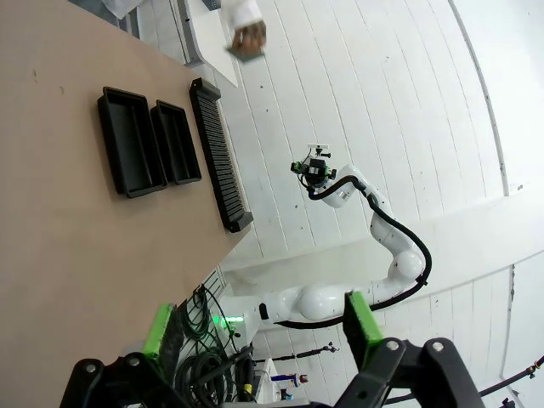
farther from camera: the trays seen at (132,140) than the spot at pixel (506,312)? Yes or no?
No.
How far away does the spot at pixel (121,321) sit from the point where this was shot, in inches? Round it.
The depth is 15 inches.
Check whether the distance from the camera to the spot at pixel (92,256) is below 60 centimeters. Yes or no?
Yes.
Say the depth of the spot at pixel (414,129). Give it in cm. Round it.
About 189 centimeters.
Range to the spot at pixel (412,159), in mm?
It's about 1911 millimeters away.
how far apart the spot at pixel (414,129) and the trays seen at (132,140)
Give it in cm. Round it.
Somewhere around 188 centimeters.
